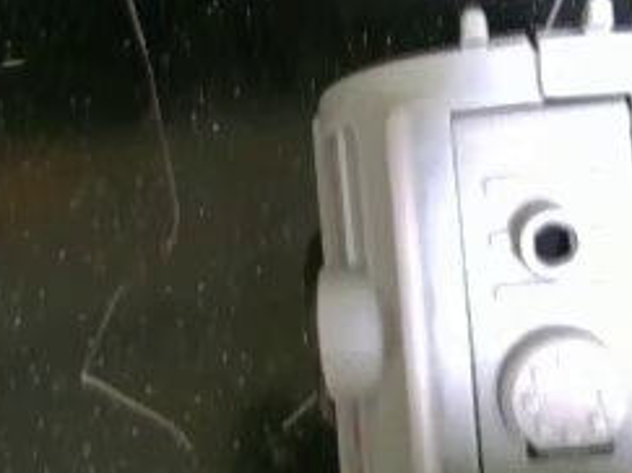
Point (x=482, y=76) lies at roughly 7.8 centimeters from the camera.
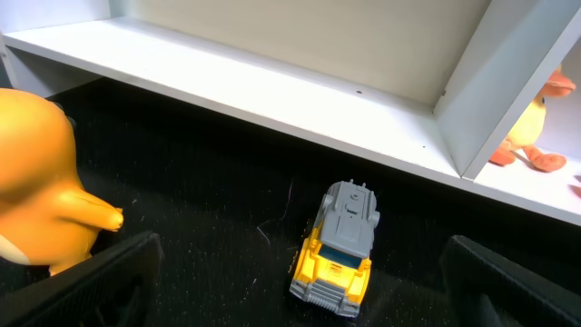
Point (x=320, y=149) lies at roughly 44.8 centimeters from the camera.
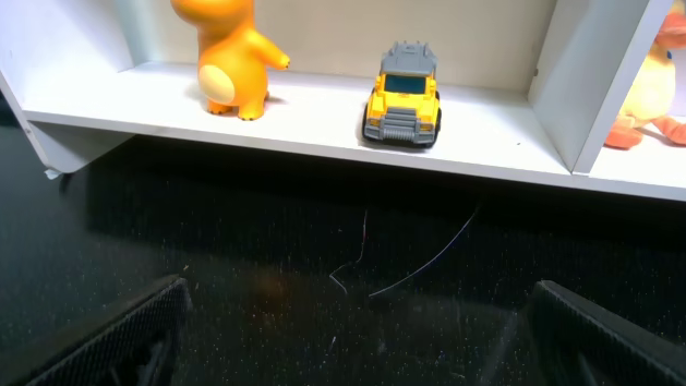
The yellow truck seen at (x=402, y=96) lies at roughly 27.0 centimeters from the camera.
